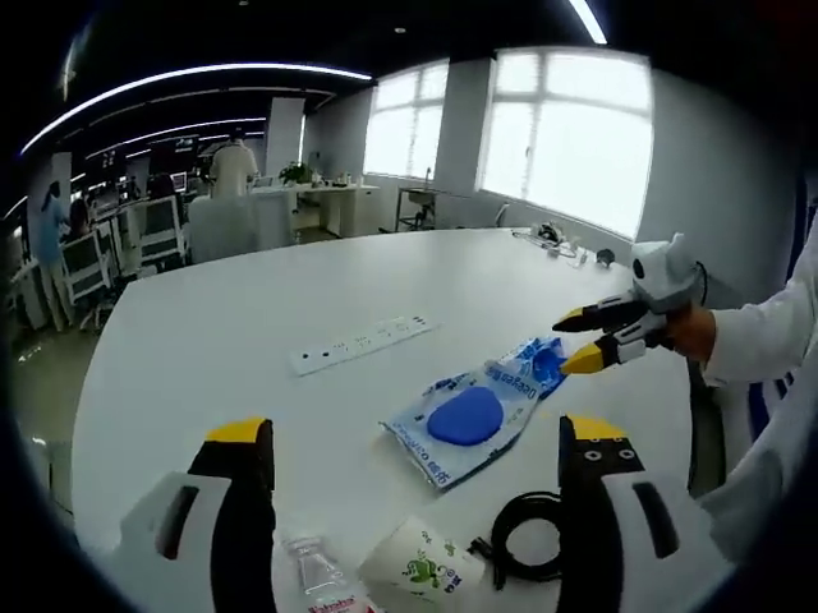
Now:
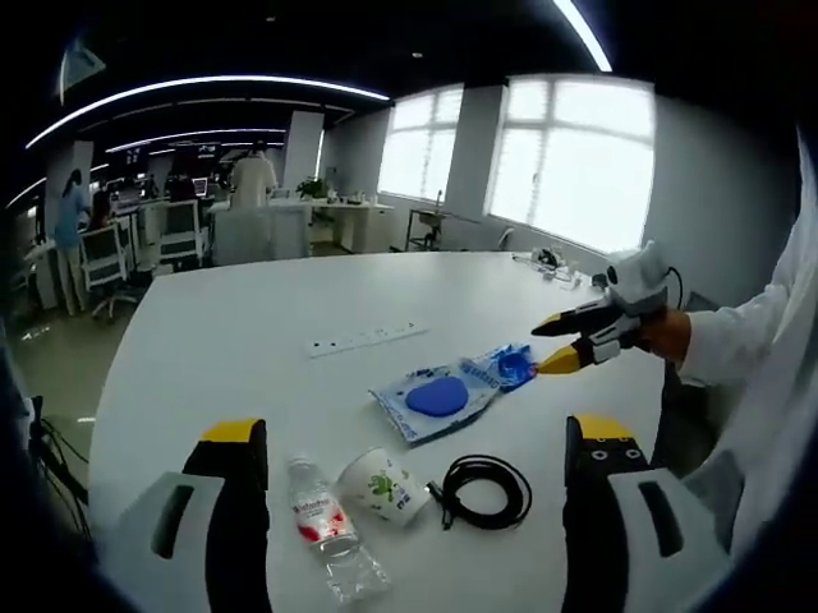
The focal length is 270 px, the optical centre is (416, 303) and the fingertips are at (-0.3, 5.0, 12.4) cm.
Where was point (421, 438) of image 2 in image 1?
[454, 481]
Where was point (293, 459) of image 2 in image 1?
[296, 538]
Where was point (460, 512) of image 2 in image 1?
[513, 569]
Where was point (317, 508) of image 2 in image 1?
[340, 610]
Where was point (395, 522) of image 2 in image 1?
[442, 603]
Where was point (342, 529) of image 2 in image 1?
out of view
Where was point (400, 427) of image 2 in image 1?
[427, 469]
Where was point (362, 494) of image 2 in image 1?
[397, 582]
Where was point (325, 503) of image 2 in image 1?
[349, 603]
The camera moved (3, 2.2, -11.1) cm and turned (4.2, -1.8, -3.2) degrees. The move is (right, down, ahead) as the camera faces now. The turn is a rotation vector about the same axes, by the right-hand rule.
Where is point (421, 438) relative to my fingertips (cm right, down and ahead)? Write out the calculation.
Same point in image 1: (454, 481)
Lens distortion: too large to triangulate
Depth by eye ~ 33.0 cm
Right of the camera ~ 0.6 cm
Down from the camera ~ 18.1 cm
Offset = (right, down, depth) - fingertips = (0.6, 18.1, 33.0) - (-0.3, 5.0, 12.4) = (0.9, 13.1, 20.6) cm
Is that point where the fingertips would close? no
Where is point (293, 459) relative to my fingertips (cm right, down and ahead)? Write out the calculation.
Same point in image 1: (296, 538)
Lens distortion: too large to triangulate
Depth by eye ~ 23.5 cm
Right of the camera ~ -13.4 cm
Down from the camera ~ 16.9 cm
Offset = (right, down, depth) - fingertips = (-13.4, 16.9, 23.5) - (-0.3, 5.0, 12.4) = (-13.1, 11.9, 11.1) cm
Is that point where the fingertips would close? no
